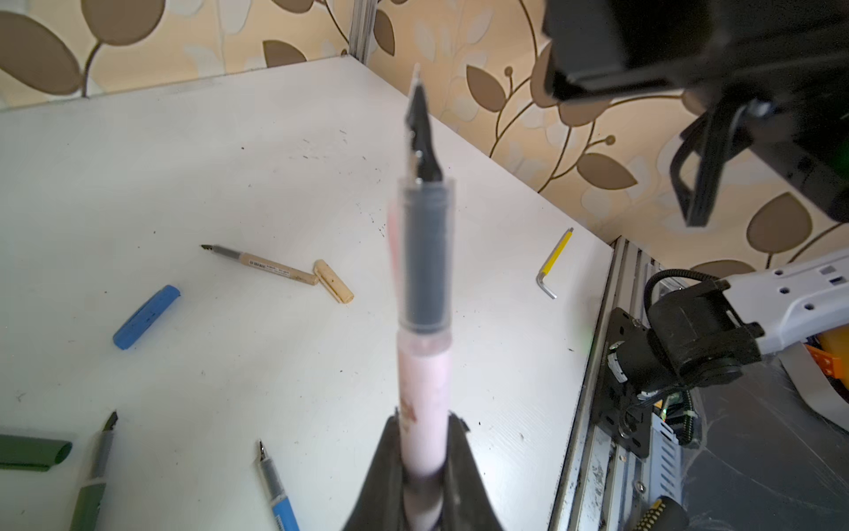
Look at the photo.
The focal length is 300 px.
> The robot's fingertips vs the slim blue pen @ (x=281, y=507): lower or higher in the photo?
Higher
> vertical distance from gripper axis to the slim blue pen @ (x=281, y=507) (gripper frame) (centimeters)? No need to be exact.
Down by 16cm
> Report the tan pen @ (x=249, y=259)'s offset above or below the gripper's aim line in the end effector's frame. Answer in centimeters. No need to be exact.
Down by 5cm
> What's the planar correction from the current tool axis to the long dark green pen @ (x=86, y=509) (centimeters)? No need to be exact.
Left by 21cm, down by 13cm
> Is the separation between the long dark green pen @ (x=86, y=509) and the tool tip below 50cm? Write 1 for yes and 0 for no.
1
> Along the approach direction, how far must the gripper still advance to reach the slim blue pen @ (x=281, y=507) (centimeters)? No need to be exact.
About 6cm
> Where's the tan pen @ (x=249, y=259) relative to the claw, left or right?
Left
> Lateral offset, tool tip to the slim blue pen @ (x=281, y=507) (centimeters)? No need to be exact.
Left by 10cm
